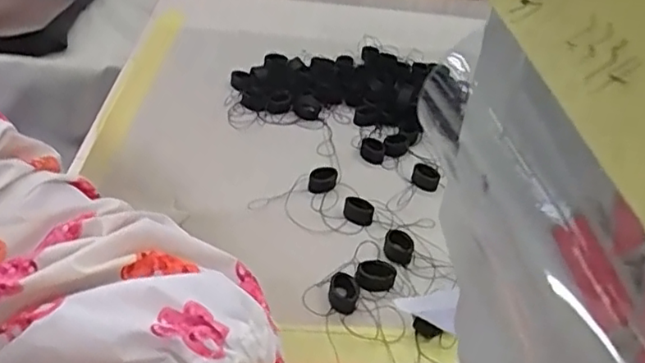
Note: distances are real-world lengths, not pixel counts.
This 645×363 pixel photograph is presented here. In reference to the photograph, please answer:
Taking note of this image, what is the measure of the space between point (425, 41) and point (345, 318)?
0.41 metres

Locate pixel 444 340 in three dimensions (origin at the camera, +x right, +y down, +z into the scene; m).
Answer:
(0.059, 0.077, 0.298)

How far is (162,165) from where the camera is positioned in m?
0.41

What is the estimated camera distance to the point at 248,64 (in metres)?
0.50

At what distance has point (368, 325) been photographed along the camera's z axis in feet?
1.00

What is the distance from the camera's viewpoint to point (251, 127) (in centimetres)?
45.0

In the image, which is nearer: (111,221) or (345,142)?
(111,221)

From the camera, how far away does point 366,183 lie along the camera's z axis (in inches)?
16.04

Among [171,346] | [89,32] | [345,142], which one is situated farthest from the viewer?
[89,32]

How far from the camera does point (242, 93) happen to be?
472 mm

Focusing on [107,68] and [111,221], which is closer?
[111,221]

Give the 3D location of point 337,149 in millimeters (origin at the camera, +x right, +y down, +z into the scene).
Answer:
(11, -22, 434)

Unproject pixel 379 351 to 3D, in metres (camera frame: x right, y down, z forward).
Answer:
(0.027, 0.080, 0.291)

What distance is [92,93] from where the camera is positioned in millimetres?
665

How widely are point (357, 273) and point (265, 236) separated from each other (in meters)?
0.06

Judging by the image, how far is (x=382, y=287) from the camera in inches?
12.80

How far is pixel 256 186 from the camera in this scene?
15.27 inches

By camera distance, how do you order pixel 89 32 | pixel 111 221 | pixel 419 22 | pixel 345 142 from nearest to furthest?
pixel 111 221 → pixel 345 142 → pixel 419 22 → pixel 89 32

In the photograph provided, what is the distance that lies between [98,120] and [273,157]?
0.13m

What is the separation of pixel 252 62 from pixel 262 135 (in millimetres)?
92

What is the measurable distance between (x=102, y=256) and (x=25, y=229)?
35mm

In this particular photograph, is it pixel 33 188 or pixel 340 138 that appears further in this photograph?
pixel 340 138
